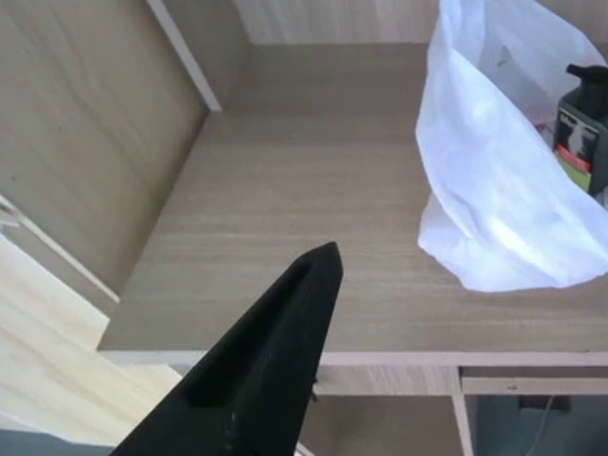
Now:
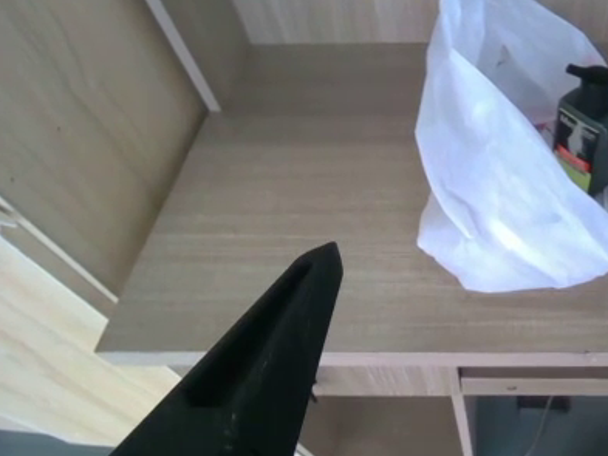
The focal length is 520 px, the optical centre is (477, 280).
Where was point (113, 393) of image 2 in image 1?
[115, 392]
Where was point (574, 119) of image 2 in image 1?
[575, 119]
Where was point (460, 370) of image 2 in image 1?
[460, 369]
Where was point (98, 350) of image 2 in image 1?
[100, 349]
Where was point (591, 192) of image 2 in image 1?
[591, 192]
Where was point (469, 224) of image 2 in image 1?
[470, 224]
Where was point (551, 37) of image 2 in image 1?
[552, 38]
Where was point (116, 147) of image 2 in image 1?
[118, 147]
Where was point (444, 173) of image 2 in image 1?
[445, 173]
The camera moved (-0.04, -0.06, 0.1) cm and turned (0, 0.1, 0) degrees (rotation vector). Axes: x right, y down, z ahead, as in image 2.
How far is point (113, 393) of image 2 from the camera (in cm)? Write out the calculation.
Same point in image 1: (115, 392)
Lens distortion: small
With the camera's turn undone = (115, 392) rotated by (0, -0.1, 0) degrees = (114, 392)
Shift in x = 114 - 113 = 1 px, too small to triangulate
Depth by eye ~ 72.8 cm
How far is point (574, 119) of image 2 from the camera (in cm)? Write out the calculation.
Same point in image 1: (575, 119)
Lens distortion: small
With the camera's turn undone = (575, 119) rotated by (0, -0.1, 0) degrees = (574, 119)
Shift in x = 574 - 574 = 0 px, too small to triangulate
Depth by eye ~ 46.6 cm
